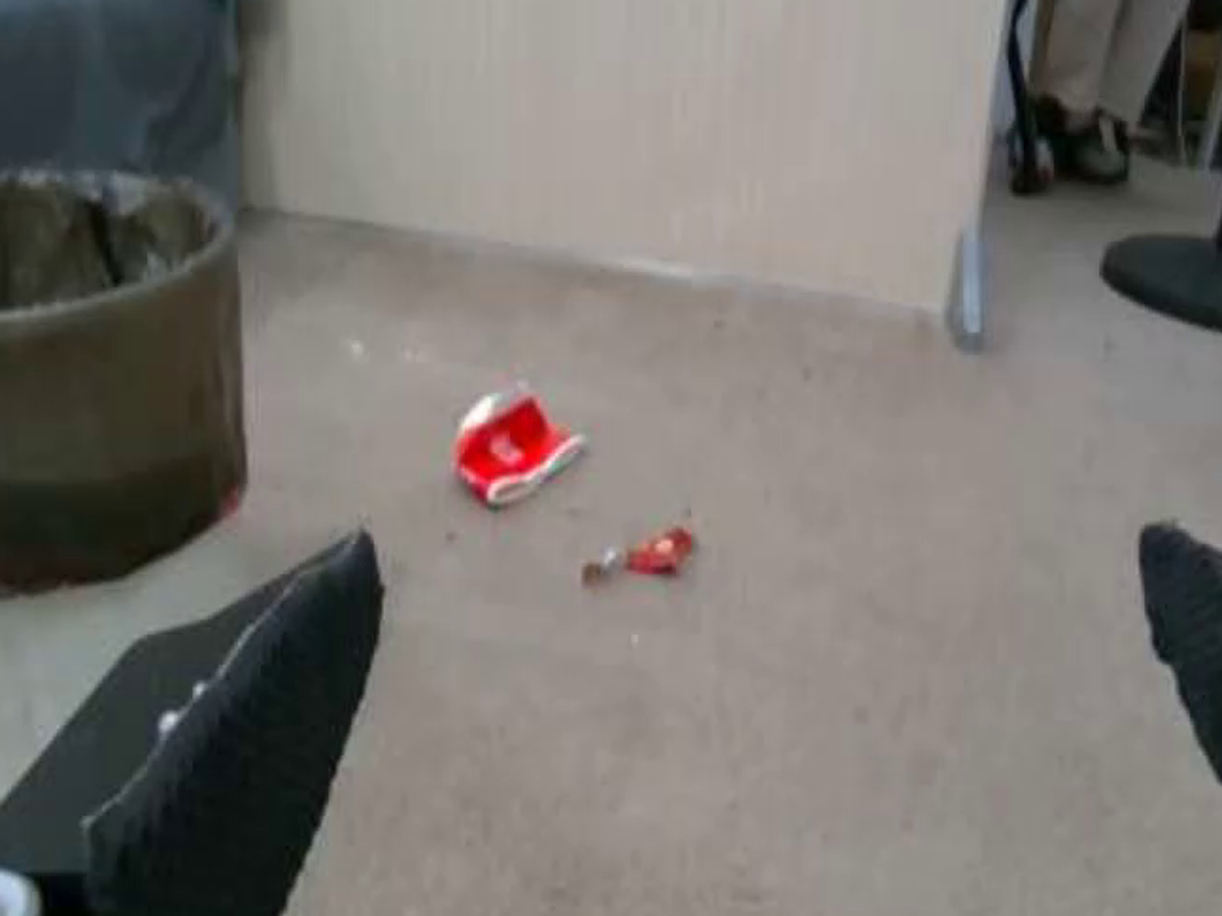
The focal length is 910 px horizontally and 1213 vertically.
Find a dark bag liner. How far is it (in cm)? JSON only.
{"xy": [14, 363], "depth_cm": 46.7}
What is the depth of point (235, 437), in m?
0.605
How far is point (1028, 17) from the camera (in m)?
2.189
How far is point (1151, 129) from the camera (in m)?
2.984
